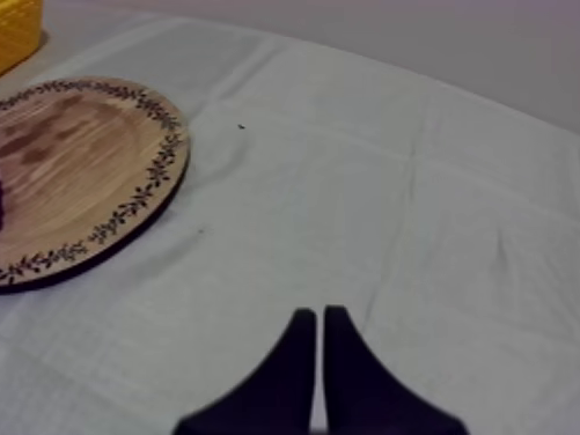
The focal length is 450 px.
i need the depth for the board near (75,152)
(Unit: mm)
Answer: 369 millimeters
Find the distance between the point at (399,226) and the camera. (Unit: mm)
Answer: 368 millimeters
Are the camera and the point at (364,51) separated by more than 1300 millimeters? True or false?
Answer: false
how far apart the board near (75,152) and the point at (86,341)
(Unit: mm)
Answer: 186 millimeters
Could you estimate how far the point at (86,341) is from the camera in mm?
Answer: 257 millimeters
